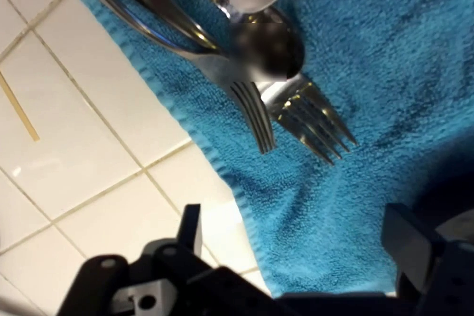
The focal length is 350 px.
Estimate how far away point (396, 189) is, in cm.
19.9
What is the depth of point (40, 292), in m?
0.354
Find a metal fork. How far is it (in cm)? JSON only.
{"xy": [301, 109], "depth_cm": 18.8}
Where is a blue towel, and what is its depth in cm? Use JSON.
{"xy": [417, 65], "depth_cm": 17.0}
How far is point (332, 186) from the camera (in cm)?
20.8
